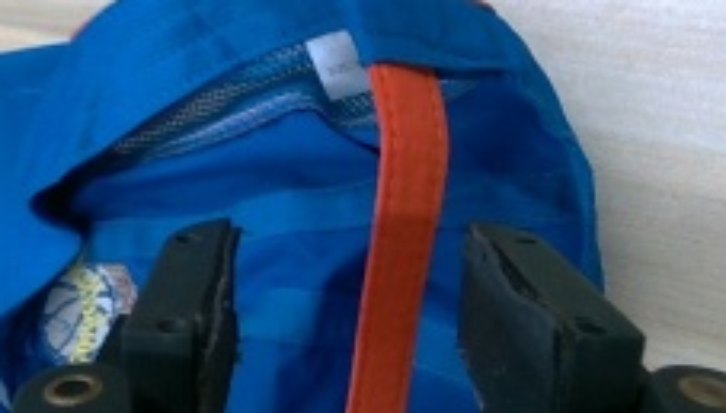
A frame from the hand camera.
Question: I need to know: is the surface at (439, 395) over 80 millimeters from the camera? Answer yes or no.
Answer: yes

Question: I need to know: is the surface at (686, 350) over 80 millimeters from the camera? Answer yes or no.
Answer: yes

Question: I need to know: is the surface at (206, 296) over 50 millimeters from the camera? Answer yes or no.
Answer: yes

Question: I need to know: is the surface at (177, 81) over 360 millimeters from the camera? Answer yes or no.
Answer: no

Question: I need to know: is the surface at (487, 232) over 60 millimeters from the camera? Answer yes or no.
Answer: yes

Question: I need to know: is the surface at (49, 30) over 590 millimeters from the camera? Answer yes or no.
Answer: no

